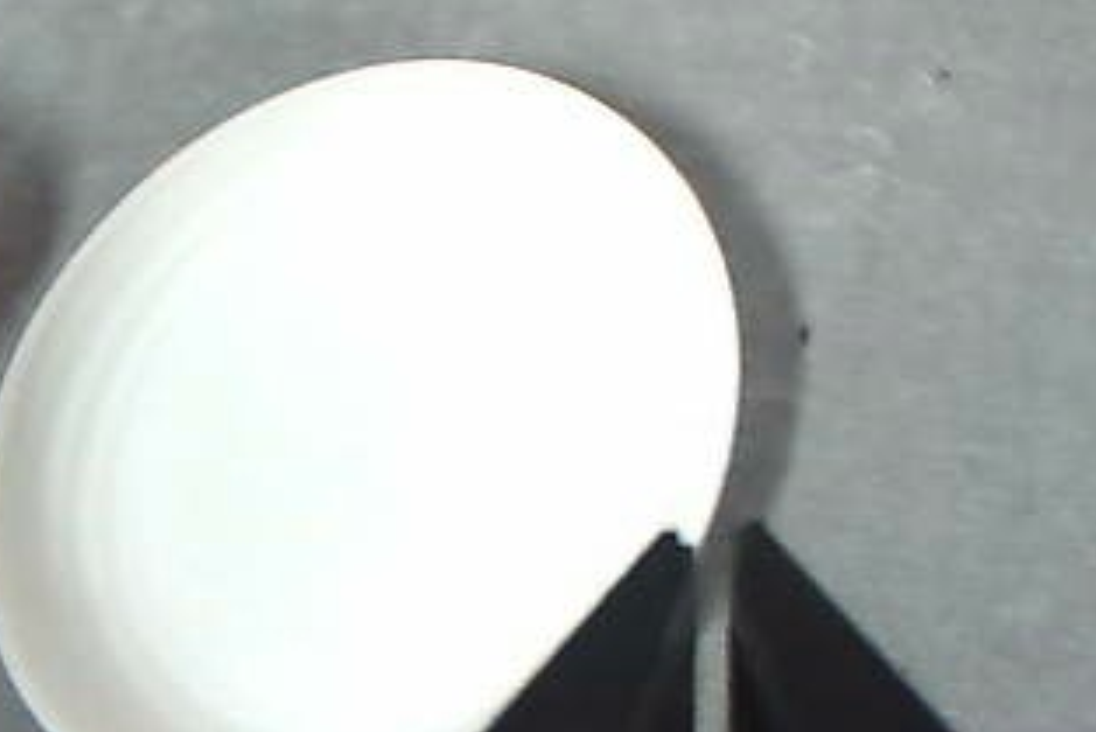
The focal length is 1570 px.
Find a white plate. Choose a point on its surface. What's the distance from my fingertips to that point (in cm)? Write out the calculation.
Where the fingertips would meet: at (716, 581), depth ≈ 12.3 cm
White plate: at (383, 373), depth ≈ 41.8 cm
Ahead = object depth - fingertip depth = 41.8 - 12.3 = 29.5 cm
Right of the fingertips ≈ -8.6 cm
Down from the fingertips ≈ 1.6 cm
Distance = √(ahead² + right² + down²) = √(29.5² + (-8.6)² + 1.6²) = 30.8 cm
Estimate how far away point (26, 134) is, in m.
0.502
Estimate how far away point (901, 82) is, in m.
0.430
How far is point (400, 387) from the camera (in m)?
0.414
